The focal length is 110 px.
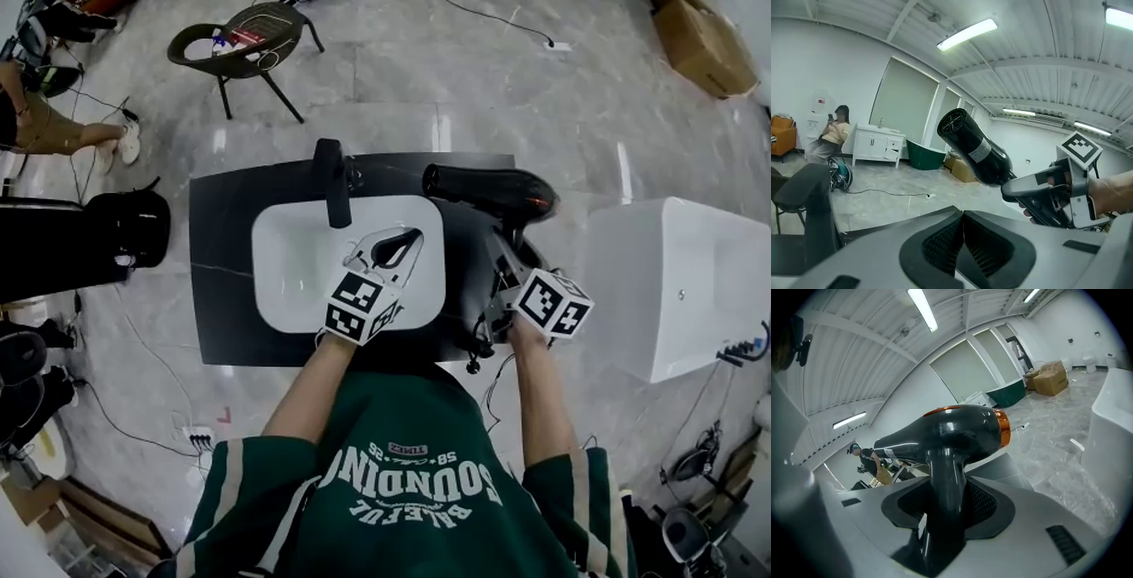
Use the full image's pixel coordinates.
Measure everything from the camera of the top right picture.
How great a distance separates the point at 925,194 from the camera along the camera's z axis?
1706 millimetres

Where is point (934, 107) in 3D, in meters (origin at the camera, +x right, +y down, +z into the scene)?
(-0.525, -1.128, 3.321)

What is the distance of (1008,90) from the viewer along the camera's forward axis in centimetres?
304.3

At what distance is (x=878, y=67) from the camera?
213.4 cm

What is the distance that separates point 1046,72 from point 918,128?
3.41 m

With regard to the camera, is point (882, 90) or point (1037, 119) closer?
point (882, 90)

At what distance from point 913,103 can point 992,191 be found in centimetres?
313.2

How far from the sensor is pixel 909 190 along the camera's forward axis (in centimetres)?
168.1

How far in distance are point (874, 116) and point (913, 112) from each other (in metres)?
1.03

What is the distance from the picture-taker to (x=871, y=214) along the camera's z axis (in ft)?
3.18

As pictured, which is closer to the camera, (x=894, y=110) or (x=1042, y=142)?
(x=894, y=110)

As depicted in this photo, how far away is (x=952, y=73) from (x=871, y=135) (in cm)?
269.3

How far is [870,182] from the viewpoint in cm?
152.6

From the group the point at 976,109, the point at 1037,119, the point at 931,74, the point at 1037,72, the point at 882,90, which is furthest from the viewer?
the point at 976,109

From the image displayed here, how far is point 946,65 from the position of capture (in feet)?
9.34

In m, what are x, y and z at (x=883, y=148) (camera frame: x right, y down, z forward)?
(-1.418, 0.058, 2.148)

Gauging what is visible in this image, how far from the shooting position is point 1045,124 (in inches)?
134.23

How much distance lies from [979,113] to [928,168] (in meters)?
3.28

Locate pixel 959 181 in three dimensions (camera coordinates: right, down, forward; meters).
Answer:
(0.188, 0.932, 2.673)

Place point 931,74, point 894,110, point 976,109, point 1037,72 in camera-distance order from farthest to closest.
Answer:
point 976,109, point 931,74, point 894,110, point 1037,72

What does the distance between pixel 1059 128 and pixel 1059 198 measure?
190.58 inches

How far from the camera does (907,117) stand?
2.94 m

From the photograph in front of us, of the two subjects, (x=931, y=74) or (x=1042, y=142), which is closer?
(x=931, y=74)
